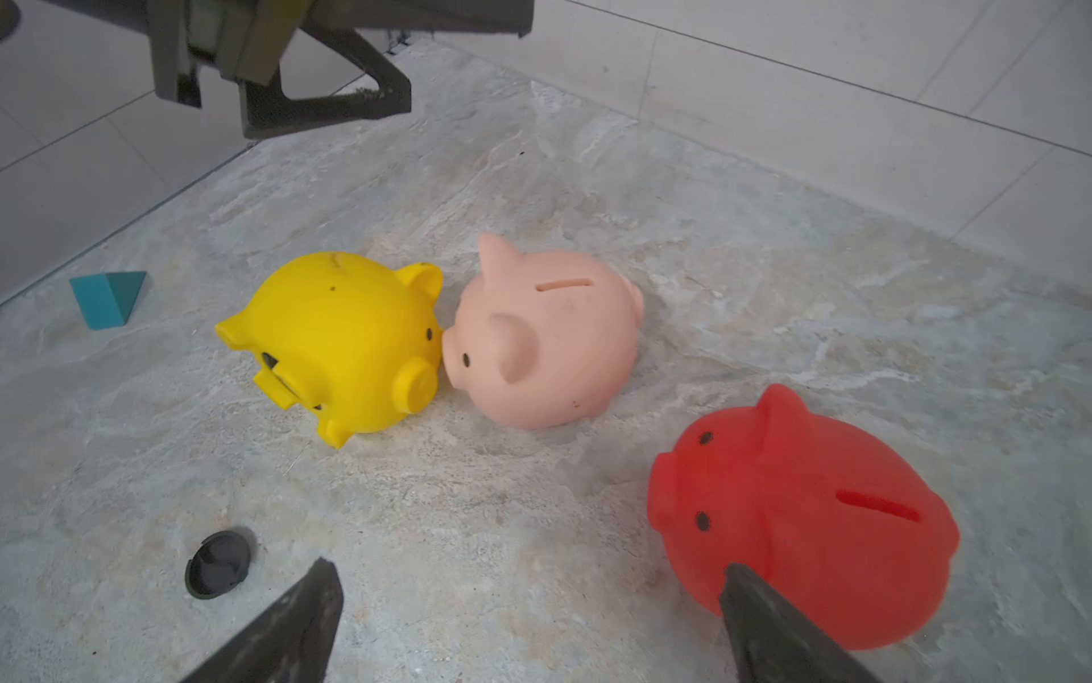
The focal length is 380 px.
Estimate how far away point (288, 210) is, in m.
0.401
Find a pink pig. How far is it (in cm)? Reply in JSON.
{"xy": [540, 340], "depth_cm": 20.6}
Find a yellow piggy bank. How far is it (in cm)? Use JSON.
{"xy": [335, 325], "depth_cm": 21.2}
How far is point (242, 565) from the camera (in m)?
0.241
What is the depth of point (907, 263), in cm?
34.5
